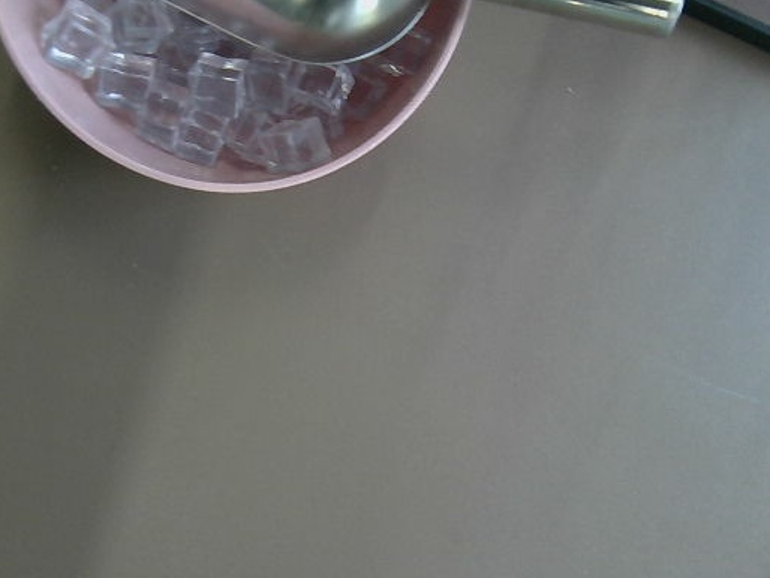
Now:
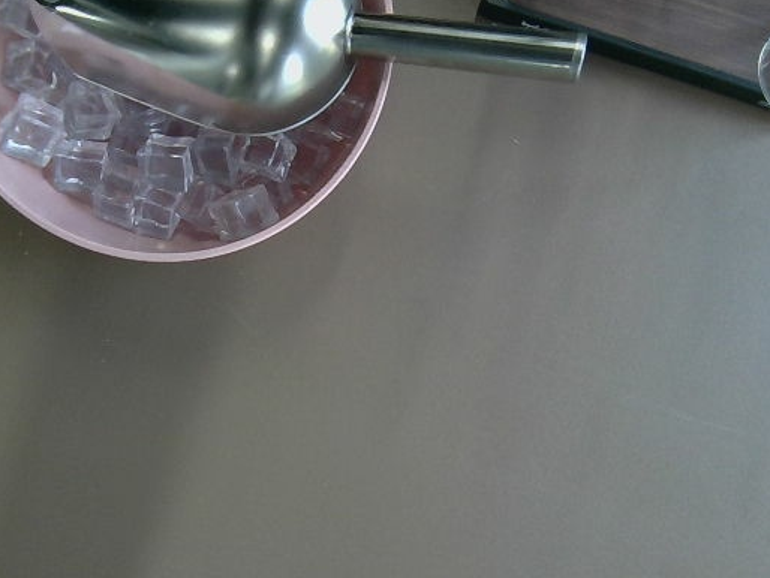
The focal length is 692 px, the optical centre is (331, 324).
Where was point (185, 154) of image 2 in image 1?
[238, 79]
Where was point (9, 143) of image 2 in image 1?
[53, 50]
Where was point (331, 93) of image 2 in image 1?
[402, 26]
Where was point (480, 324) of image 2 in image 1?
[514, 276]
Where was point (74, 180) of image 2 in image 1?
[116, 96]
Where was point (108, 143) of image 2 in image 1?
[156, 58]
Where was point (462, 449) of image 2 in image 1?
[484, 399]
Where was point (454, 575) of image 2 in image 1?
[465, 519]
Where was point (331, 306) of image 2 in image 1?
[367, 247]
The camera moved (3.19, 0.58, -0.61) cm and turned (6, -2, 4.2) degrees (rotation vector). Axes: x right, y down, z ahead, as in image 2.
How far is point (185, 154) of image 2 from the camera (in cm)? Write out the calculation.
Same point in image 1: (238, 79)
Lens distortion: small
Corrected for the turn = (238, 79) rotated by (-6, 2, -4.2) degrees = (250, 165)
Disparity in x = 250 − 185 = 65 px
Pixels from centre = 250 − 331 = -81 px
Depth = (focal length × move right − pixels from centre × move ahead) / disparity = (692 × 3.19 − (-81) × (-0.61)) / 65 = (2207.48 − 49.41) / 65 = 2158.07 / 65 = 33.2 cm
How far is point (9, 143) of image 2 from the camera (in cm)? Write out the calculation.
Same point in image 1: (53, 50)
Lens distortion: small
Corrected for the turn = (53, 50) rotated by (-6, 2, -4.2) degrees = (74, 153)
Disparity in x = 74 − 9 = 65 px
Pixels from centre = 74 − 331 = -257 px
Depth = (focal length × move right − pixels from centre × move ahead) / disparity = (692 × 3.19 − (-257) × (-0.61)) / 65 = (2207.48 − 156.77) / 65 = 2050.71 / 65 = 31.5 cm
